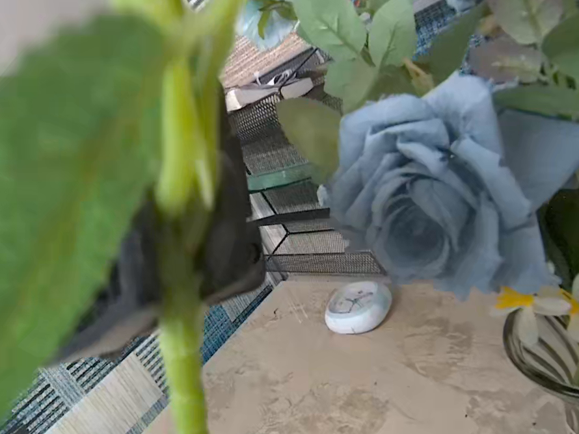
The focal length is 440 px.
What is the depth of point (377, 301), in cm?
68.8
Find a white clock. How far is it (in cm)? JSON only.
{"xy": [356, 311], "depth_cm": 69.2}
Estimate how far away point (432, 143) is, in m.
0.168
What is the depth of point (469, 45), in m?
0.200
